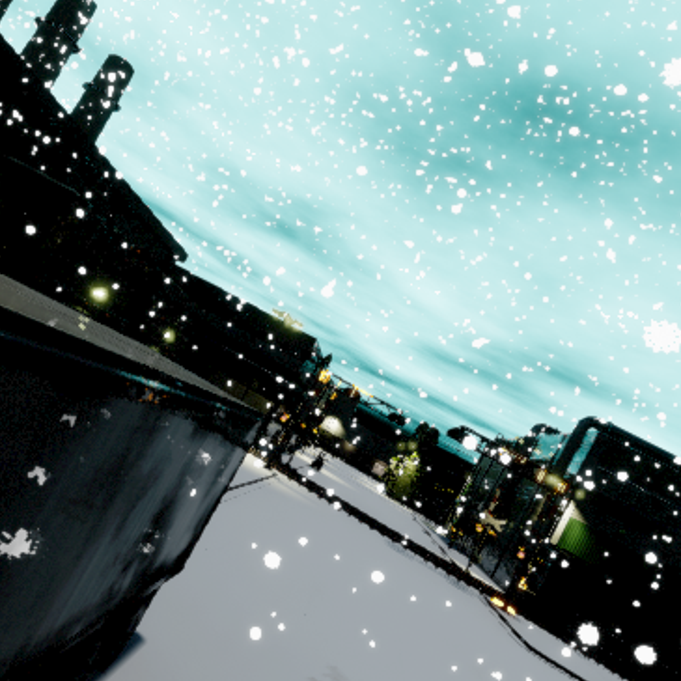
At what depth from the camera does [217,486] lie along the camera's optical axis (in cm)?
862

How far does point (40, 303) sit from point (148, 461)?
1633mm

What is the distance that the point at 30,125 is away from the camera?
2358 centimetres

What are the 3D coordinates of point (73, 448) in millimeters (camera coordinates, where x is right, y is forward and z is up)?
(-1657, 3479, -675)

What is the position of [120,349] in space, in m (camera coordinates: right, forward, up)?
(-1.77, 4.56, -0.08)

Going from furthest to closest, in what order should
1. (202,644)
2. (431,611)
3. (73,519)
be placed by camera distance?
(431,611) → (202,644) → (73,519)

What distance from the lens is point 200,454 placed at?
667 centimetres

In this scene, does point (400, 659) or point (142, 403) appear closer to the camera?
point (142, 403)

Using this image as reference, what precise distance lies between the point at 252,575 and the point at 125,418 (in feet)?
43.1

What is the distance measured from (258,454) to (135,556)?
39.6m

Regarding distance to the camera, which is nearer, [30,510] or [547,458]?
[30,510]

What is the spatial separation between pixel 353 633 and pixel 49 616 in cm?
1323

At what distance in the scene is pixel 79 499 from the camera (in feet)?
12.9

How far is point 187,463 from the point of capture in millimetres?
6316

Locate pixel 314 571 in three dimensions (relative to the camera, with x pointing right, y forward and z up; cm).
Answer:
(-101, 2044, -790)

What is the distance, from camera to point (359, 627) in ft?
56.0

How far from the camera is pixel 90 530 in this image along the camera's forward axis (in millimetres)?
4471

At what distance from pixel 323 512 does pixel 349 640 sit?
22.2m

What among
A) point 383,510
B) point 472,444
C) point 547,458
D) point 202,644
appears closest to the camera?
point 472,444

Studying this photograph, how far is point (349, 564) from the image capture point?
83.9ft

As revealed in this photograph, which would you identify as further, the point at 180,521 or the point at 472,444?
the point at 180,521

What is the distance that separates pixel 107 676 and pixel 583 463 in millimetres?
48904

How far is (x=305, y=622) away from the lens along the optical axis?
14.7m
